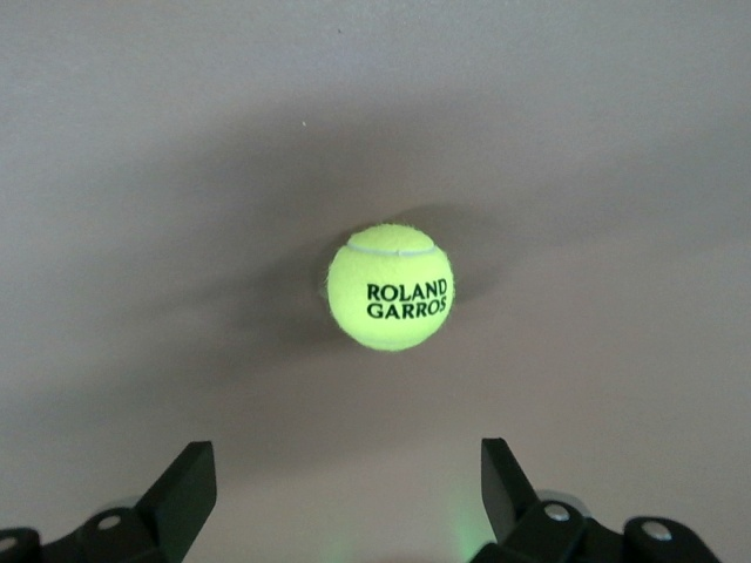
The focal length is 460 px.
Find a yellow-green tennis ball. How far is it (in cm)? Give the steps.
Location: (390, 284)
Opposite edges: (327, 287), (453, 287)
Size in the image = 453 - 327 = 126 px
Actual size ≈ 6.5 cm
Depth = focal length × actual size / size in the image = 460 × 6.5 / 126 = 23.7 cm
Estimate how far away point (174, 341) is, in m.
0.30
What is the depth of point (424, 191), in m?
0.26
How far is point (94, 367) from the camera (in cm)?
30.9
